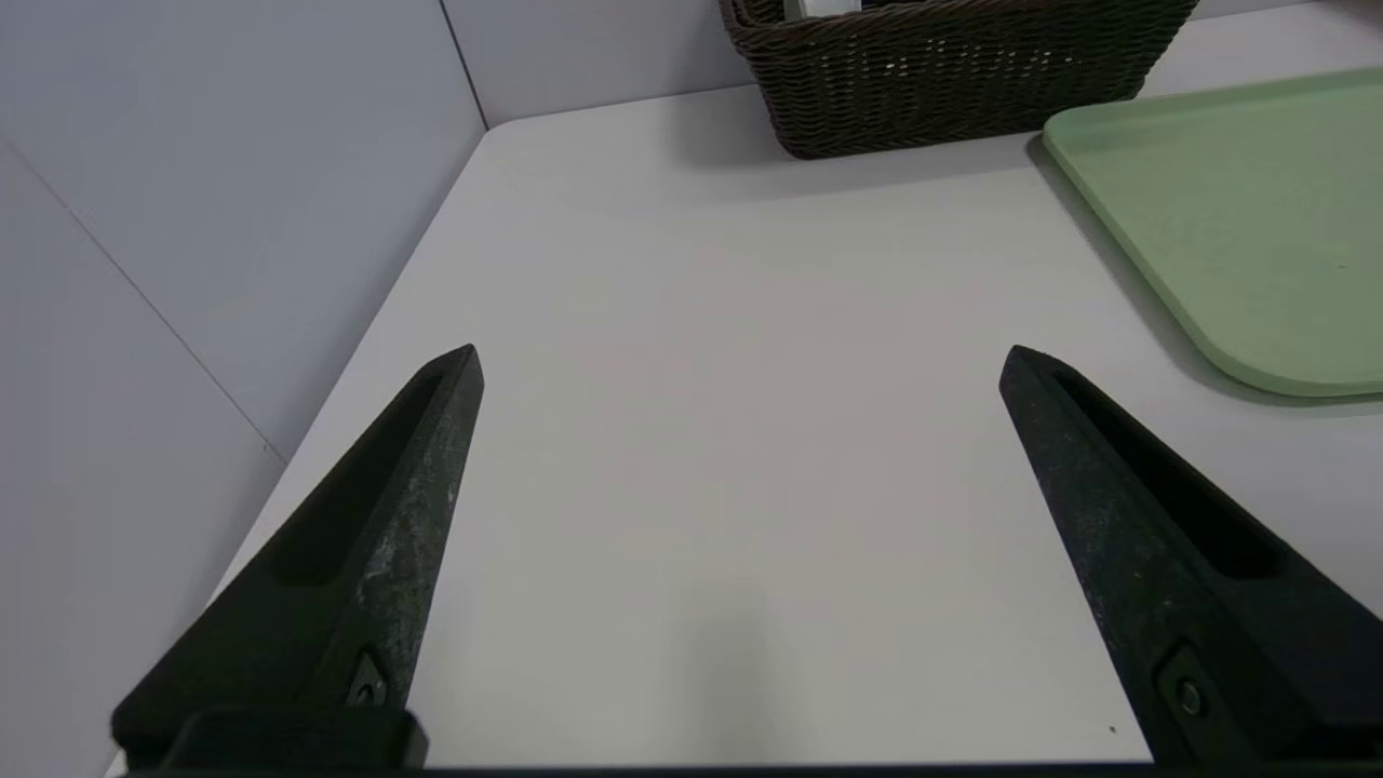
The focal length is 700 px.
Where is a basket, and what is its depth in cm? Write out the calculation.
Location: (924, 71)
Edge pixels: (756, 79), (1143, 79)
Apparent span = 1143 - 756 = 387 px
Real span ~ 24.8 cm
Distance from the camera = focal length * real span / apparent span = 700 * 24.8 / 387 = 44.9 cm
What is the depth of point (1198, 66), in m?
0.490
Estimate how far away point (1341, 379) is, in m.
0.267
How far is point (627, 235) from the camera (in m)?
0.456
